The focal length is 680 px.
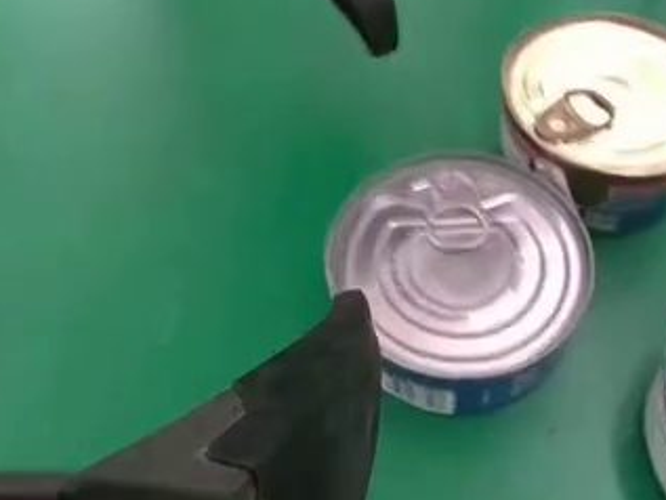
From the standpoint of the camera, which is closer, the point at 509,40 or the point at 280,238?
the point at 280,238

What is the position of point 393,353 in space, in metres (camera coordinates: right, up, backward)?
(0.019, -0.031, -0.207)

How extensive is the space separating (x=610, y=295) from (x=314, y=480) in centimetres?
19.2

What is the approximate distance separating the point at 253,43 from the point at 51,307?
0.504 ft

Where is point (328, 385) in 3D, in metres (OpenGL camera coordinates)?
(0.000, -0.015, -0.080)

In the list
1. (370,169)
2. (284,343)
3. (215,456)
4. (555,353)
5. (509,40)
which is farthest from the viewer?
(509,40)

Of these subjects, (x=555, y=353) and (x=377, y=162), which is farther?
(x=377, y=162)

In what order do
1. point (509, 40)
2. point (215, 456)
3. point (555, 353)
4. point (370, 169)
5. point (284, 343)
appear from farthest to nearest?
point (509, 40) > point (370, 169) > point (284, 343) > point (555, 353) > point (215, 456)

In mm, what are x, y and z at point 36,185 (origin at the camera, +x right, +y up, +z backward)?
(-115, 26, -298)

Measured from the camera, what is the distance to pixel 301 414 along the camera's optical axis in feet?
0.239

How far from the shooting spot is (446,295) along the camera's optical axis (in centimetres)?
21.4

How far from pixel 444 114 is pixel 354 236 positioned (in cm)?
9.8

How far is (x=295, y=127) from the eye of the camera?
303 mm

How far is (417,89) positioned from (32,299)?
0.174 meters

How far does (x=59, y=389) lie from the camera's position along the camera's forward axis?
0.802 feet

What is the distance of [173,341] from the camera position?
0.249 m

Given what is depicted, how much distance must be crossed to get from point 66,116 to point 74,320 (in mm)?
105

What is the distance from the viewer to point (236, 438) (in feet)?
0.224

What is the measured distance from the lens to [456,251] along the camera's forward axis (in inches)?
8.76

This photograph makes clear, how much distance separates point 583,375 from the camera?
0.223m

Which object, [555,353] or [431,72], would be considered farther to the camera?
[431,72]

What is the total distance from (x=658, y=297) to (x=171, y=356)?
17.3 cm

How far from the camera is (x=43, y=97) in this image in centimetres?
32.8
